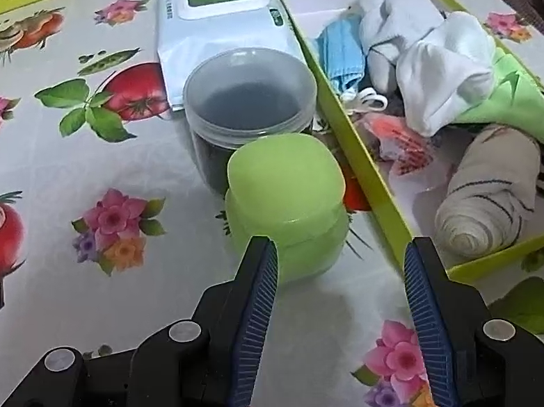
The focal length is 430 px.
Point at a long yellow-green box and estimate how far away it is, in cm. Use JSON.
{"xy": [388, 210], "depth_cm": 21.8}
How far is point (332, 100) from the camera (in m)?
0.259
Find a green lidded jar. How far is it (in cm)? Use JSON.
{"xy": [286, 203], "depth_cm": 17.0}
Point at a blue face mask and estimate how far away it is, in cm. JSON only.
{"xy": [340, 51], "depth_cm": 28.4}
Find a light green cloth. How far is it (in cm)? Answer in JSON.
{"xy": [531, 110], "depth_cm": 23.5}
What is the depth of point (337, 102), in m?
0.254
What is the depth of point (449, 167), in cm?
24.0
